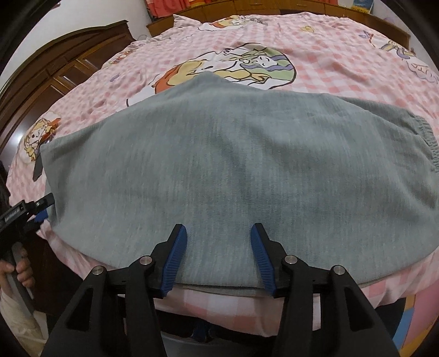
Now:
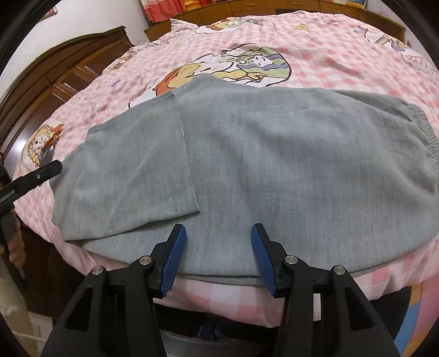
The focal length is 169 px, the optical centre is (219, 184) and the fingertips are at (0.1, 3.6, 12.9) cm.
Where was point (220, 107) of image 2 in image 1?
[222, 109]
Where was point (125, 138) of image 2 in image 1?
[121, 138]
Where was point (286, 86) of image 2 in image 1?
[291, 89]
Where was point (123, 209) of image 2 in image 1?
[120, 211]
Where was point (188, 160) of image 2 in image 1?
[188, 166]
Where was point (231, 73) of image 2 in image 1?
[234, 72]
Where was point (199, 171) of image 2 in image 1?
[199, 178]
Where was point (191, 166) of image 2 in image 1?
[191, 172]
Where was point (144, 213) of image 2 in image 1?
[142, 217]
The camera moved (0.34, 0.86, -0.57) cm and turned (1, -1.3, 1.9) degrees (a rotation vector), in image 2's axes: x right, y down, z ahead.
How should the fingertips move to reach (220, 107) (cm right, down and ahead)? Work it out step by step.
In image 1: (222, 109)
Lens distortion: small
Without the rotation = (222, 109) rotated by (-1, 1.3, -1.9) degrees = (223, 112)
Parallax in y = 112 - 107 = 5 px, too small to triangulate
Depth ≈ 15.2 cm
Right of the camera ≈ 0.1 cm
Down from the camera ≈ -7.5 cm
From the fingertips = (right, down, depth) - fingertips = (0.1, -7.5, 15.2) - (0.1, 3.6, 12.9) = (0.0, -11.1, 2.3) cm
Is that point where the fingertips would close? no
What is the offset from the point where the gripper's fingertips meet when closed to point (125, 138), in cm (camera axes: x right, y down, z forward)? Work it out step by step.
In image 1: (121, 138)
Lens distortion: too large to triangulate
Depth ≈ 17.2 cm
Right of the camera ≈ -11.2 cm
Down from the camera ≈ -5.4 cm
From the fingertips = (right, down, depth) - fingertips = (-11.2, -5.4, 17.2) - (0.1, 3.6, 12.9) = (-11.3, -9.0, 4.3) cm
Is that point where the fingertips would close? no
